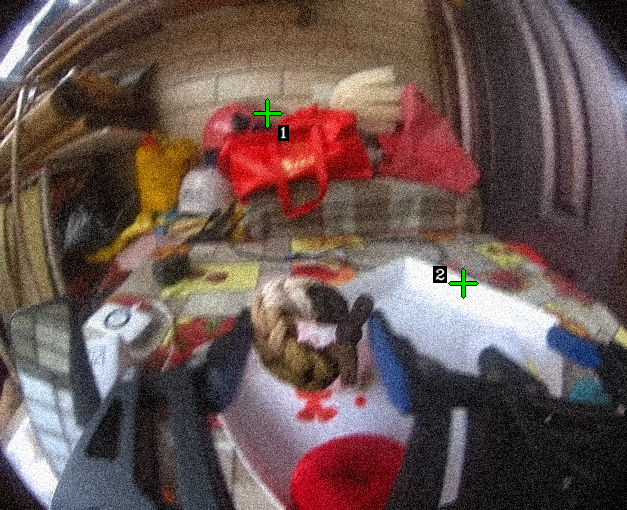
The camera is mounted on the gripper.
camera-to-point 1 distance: 0.709 m.
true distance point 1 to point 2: 0.765 m.
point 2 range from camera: 0.269 m.
